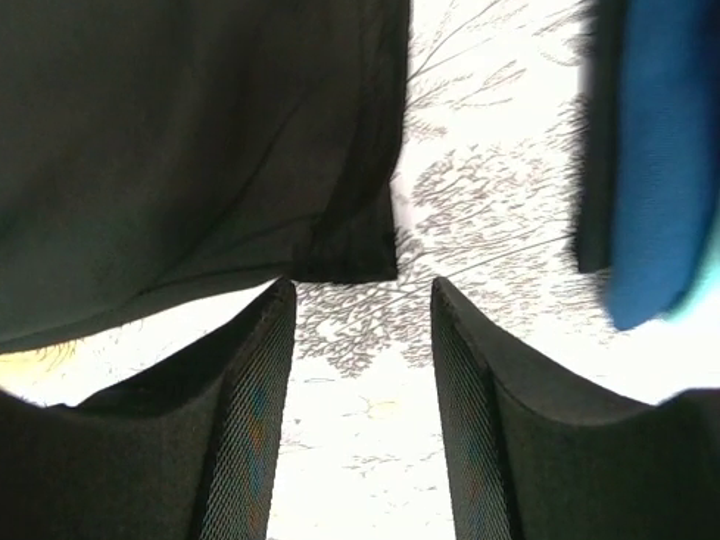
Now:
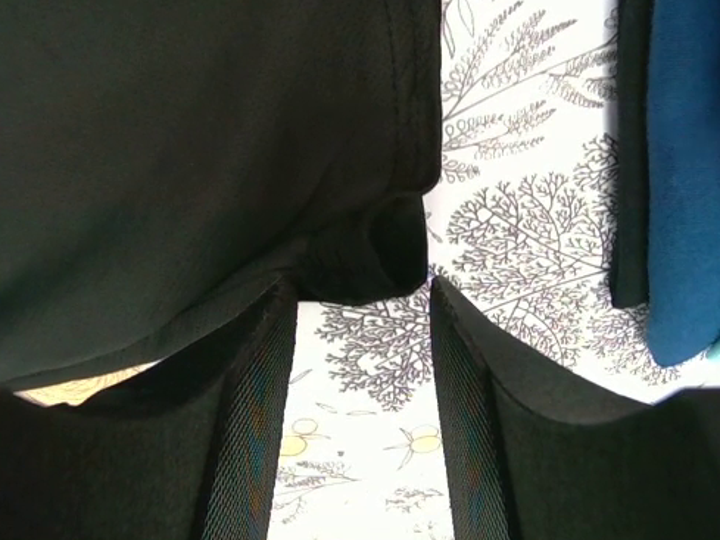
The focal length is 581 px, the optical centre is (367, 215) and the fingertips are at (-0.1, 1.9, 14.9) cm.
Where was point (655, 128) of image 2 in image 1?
[630, 89]
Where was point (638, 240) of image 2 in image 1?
[604, 204]
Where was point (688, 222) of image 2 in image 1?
[657, 187]
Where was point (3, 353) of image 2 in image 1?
out of view
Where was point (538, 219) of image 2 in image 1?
[504, 183]
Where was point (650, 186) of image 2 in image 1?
[620, 149]
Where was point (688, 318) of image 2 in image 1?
[649, 283]
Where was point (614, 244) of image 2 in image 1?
[582, 208]
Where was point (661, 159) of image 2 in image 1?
[635, 122]
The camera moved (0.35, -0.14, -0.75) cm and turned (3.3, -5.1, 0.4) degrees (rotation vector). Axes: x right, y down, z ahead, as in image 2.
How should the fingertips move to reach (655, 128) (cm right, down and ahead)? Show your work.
In image 1: (630, 89)
Lens distortion: small
Corrected for the turn = (630, 89) rotated by (-3.3, 5.1, -0.4) degrees = (691, 117)
Shift in x = 691 - 655 = 36 px
Pixels from centre = 691 - 367 = 324 px
Depth = (focal length * move right - pixels from centre * move ahead) / shift = (581 * 0.35 - 324 * (-0.75)) / 36 = (203.35 - (-243)) / 36 = 446.35 / 36 = 12.4 cm
Right of the camera = (x - centre x) * depth / focal length = (655 - 367) * 12.4 / 581 = 6.1 cm
Down from the camera = (y - centre y) * depth / focal length = (128 - 215) * 12.4 / 581 = -1.9 cm
Offset = (right, down, depth) - fingertips = (6.1, -1.9, 12.4) - (-0.1, 1.9, 14.9) = (6.2, -3.8, -2.5) cm
Would closing now pinch that exact spot? no
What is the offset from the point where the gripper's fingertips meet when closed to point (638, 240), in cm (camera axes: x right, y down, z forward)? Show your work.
In image 1: (604, 204)
Lens distortion: small
Corrected for the turn = (604, 204) rotated by (-3.3, 5.1, -0.4) degrees = (667, 236)
Shift in x = 667 - 638 = 29 px
Pixels from centre = 667 - 367 = 300 px
Depth = (focal length * move right - pixels from centre * move ahead) / shift = (581 * 0.35 - 300 * (-0.75)) / 29 = (203.35 - (-225)) / 29 = 428.35 / 29 = 14.8 cm
Right of the camera = (x - centre x) * depth / focal length = (638 - 367) * 14.8 / 581 = 6.9 cm
Down from the camera = (y - centre y) * depth / focal length = (240 - 215) * 14.8 / 581 = 0.6 cm
Offset = (right, down, depth) - fingertips = (6.9, 0.6, 14.8) - (-0.1, 1.9, 14.9) = (7.0, -1.3, -0.1) cm
Would closing now pinch that exact spot? no
